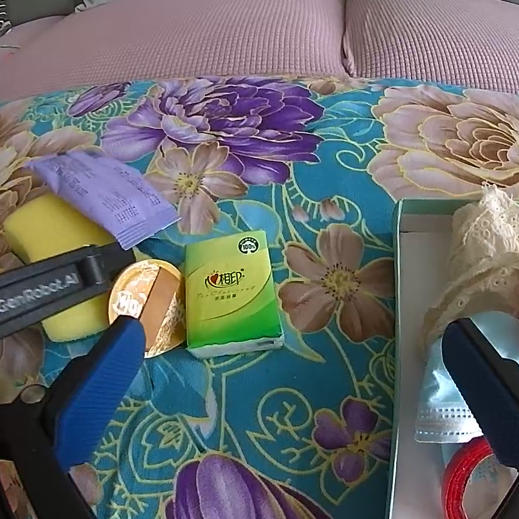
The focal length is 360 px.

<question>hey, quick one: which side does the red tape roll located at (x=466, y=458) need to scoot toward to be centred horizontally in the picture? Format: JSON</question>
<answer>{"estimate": "left"}</answer>
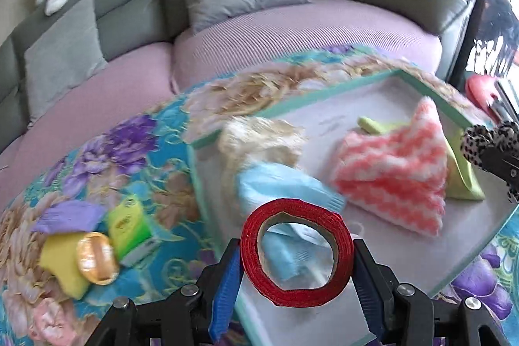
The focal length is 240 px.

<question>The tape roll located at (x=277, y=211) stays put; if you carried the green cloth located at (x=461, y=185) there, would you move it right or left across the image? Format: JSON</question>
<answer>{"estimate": "left"}</answer>
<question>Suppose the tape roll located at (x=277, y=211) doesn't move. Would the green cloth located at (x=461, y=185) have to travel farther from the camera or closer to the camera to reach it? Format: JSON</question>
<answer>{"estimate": "closer"}</answer>
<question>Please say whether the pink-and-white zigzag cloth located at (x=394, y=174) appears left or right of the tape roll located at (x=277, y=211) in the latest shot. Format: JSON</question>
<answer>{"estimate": "right"}</answer>
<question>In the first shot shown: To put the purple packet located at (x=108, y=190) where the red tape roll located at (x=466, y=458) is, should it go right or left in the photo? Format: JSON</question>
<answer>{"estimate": "right"}</answer>
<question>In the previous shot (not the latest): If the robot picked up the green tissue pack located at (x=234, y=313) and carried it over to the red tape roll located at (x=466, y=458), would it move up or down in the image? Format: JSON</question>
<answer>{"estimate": "down"}</answer>
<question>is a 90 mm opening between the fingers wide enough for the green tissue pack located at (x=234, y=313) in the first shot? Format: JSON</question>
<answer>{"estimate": true}</answer>
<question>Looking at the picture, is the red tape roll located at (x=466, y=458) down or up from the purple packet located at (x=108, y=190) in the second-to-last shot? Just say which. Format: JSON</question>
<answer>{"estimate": "down"}</answer>
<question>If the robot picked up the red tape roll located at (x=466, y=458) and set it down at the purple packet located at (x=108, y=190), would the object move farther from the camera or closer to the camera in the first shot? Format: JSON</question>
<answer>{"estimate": "farther"}</answer>
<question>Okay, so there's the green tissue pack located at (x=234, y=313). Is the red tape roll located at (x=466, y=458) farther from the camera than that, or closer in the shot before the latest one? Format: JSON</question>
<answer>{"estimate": "closer"}</answer>
